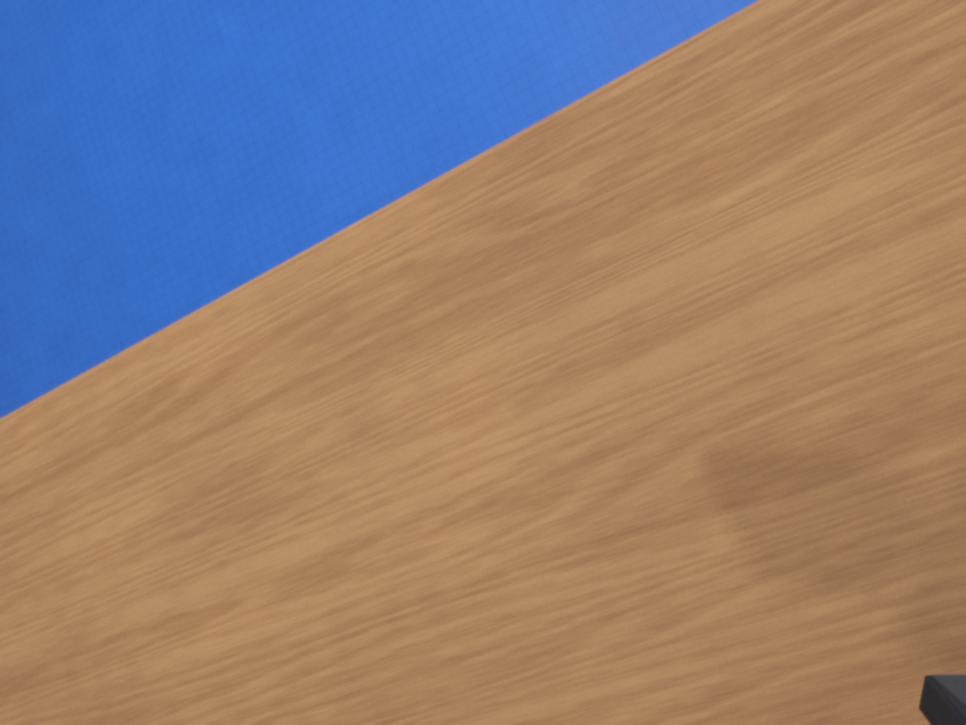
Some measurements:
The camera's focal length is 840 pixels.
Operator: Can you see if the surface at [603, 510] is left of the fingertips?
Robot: No
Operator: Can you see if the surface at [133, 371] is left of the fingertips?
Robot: Yes
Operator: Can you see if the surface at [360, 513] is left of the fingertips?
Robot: Yes
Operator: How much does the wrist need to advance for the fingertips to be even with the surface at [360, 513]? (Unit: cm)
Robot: It's 15.2 centimetres.
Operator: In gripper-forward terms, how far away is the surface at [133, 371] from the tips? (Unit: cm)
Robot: 20.4 centimetres ahead.
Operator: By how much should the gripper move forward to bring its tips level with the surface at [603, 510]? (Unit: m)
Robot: Around 0.124 metres to go.
